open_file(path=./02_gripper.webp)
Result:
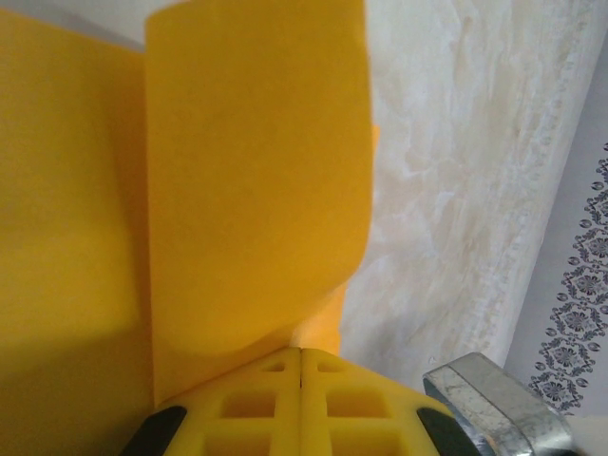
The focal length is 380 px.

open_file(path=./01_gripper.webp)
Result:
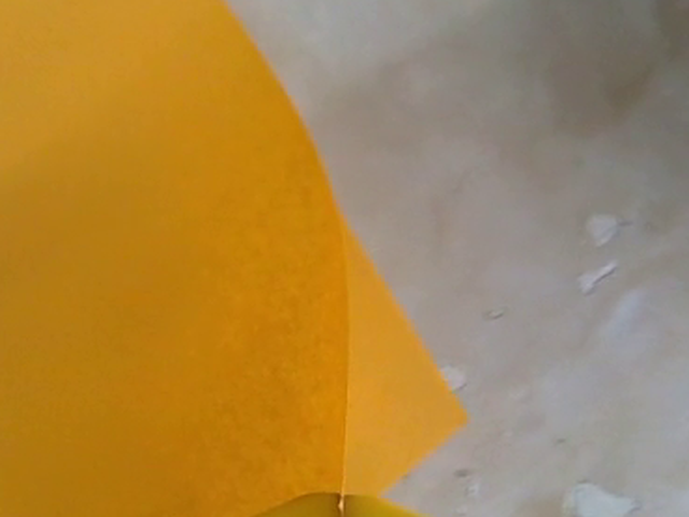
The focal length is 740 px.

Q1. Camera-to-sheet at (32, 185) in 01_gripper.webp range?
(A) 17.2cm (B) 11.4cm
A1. B

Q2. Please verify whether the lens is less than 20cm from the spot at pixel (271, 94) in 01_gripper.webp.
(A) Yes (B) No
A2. A

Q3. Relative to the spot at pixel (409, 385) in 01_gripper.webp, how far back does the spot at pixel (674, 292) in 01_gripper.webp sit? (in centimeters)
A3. 2.5cm

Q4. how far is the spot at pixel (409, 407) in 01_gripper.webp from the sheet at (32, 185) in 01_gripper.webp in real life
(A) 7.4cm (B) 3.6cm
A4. A

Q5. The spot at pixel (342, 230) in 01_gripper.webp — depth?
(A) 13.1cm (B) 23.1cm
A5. A

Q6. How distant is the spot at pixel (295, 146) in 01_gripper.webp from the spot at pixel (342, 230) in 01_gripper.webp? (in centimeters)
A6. 1.7cm

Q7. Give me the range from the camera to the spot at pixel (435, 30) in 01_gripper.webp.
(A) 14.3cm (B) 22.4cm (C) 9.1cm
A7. A

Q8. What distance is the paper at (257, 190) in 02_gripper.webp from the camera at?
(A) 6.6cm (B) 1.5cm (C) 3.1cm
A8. A

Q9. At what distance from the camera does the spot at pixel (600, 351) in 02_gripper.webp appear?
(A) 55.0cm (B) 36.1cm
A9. A

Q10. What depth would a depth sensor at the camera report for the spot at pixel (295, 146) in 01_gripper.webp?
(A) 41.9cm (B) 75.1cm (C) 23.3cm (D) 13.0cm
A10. D

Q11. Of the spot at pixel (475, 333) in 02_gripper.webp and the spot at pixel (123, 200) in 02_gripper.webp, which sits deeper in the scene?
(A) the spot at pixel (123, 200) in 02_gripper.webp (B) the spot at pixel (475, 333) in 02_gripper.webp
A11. B

